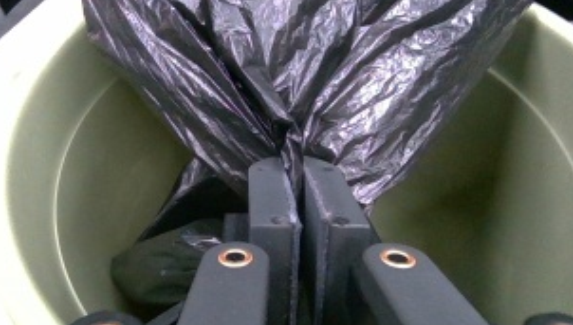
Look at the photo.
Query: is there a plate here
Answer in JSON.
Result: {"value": false}
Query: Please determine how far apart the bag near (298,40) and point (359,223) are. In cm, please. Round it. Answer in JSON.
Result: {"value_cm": 8}
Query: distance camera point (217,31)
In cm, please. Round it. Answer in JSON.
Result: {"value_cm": 13}
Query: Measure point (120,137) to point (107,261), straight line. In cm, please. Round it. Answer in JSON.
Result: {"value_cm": 6}
